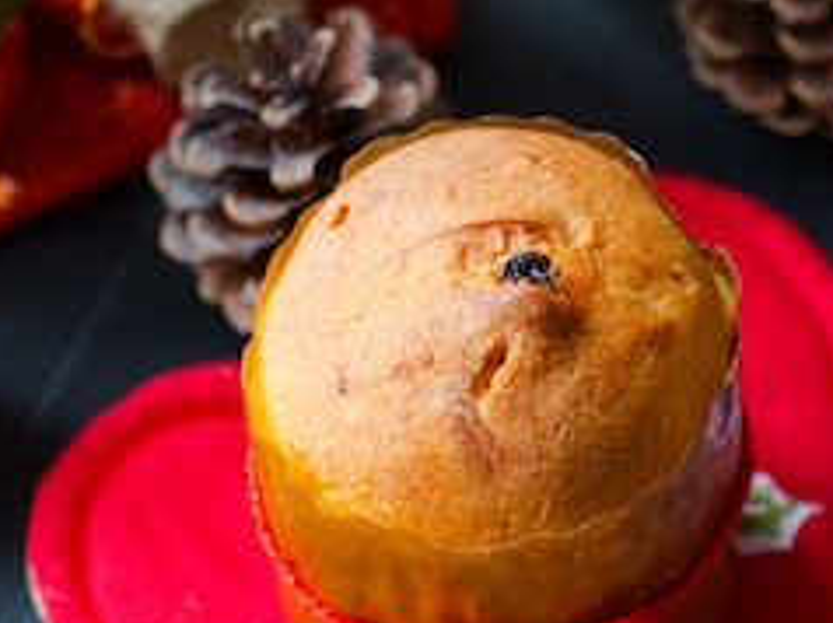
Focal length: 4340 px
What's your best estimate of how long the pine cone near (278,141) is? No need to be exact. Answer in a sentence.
In real life, the pine cone near (278,141) is about 5cm long.
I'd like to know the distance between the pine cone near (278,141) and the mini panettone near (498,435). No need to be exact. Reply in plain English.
Straight-line distance, the pine cone near (278,141) to the mini panettone near (498,435): 10cm.
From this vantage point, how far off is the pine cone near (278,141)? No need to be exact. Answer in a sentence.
In this image, the depth of the pine cone near (278,141) is roughly 70cm.
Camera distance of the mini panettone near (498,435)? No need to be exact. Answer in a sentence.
The estimated depth of the mini panettone near (498,435) from the camera is 62cm.
